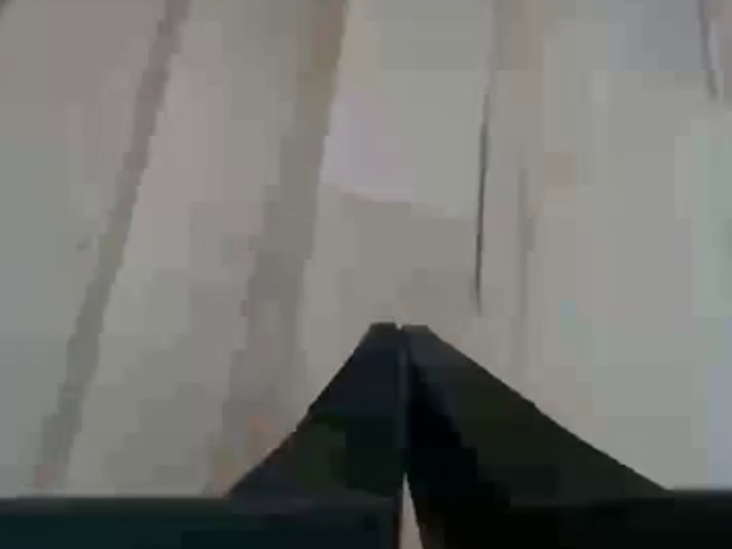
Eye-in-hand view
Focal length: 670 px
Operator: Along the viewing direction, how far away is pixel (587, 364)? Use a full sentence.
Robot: From the lens, pixel (587, 364) is about 18.2 centimeters away.
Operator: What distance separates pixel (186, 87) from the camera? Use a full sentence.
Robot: Measured from the camera, pixel (186, 87) is 17.5 centimeters away.
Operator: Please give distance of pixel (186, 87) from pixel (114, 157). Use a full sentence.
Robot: The vector from pixel (186, 87) to pixel (114, 157) has a length of 2.7 centimeters.
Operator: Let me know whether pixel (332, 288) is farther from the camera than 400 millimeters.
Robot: no
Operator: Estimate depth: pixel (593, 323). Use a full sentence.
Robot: From the lens, pixel (593, 323) is about 18.6 centimeters away.
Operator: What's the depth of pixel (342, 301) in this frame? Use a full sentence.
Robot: From where the picture was taken, pixel (342, 301) is about 17.0 centimeters away.
